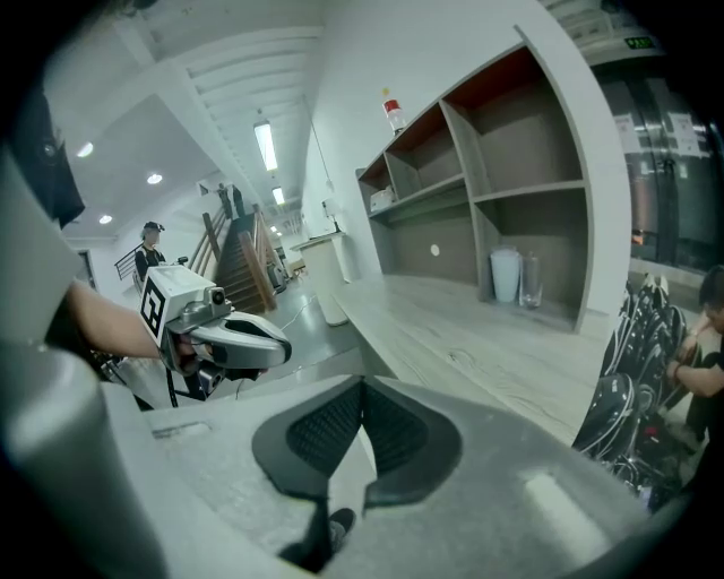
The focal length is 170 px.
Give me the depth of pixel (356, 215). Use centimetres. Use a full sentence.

Measured from the camera, pixel (356, 215) is 134cm away.

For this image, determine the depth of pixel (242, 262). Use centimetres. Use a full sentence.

Pixel (242, 262) appears at a camera distance of 305cm.

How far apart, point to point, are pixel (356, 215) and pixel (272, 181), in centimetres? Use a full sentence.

Measured point to point, pixel (356, 215) and pixel (272, 181) are 323cm apart.

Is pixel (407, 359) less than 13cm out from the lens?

no

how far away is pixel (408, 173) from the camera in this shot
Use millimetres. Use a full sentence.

From where the picture was taken, pixel (408, 173) is about 601mm away.

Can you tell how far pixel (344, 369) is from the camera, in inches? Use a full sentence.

In camera coordinates, pixel (344, 369) has a depth of 44in.

